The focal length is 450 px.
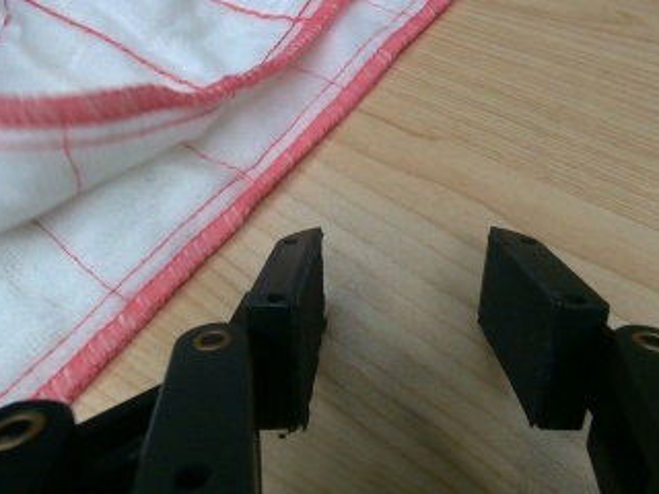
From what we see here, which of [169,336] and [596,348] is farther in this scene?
[169,336]

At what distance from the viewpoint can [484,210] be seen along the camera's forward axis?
0.122 m

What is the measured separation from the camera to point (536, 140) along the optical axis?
0.133 m

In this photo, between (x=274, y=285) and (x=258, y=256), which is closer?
(x=274, y=285)

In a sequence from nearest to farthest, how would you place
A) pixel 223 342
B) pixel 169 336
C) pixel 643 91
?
pixel 223 342
pixel 169 336
pixel 643 91

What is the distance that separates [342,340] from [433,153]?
0.064 metres

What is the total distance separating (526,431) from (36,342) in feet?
0.375

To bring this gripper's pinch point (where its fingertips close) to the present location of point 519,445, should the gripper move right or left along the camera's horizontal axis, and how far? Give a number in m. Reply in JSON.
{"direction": "right", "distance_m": 0.023}

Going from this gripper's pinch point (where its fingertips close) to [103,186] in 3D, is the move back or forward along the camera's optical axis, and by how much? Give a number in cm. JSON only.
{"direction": "forward", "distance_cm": 2.3}

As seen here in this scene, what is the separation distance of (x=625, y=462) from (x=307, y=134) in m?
0.114

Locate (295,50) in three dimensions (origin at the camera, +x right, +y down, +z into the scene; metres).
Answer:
(-0.012, -0.071, 0.162)

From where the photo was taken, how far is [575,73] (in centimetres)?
14.8

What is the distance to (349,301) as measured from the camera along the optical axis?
0.111 metres

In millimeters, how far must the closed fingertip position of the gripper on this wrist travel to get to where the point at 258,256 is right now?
36

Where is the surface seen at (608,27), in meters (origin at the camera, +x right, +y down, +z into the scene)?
(0.104, -0.082, 0.159)

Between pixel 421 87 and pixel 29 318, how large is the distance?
0.429 ft

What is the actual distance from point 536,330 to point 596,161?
84 mm

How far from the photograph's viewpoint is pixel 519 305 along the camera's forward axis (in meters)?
0.075

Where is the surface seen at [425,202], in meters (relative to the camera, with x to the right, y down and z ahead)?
(0.027, -0.012, 0.124)

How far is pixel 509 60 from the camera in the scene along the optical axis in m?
0.153

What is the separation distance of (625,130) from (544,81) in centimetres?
3.1

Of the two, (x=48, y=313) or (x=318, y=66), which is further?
(x=318, y=66)

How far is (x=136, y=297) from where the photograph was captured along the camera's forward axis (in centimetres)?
11.5

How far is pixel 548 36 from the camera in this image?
0.522 ft

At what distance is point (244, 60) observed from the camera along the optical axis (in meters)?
0.161

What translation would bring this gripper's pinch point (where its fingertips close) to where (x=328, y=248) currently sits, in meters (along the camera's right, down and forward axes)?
(-0.017, -0.006, 0.008)

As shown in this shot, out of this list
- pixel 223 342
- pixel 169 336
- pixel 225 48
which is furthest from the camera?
pixel 225 48
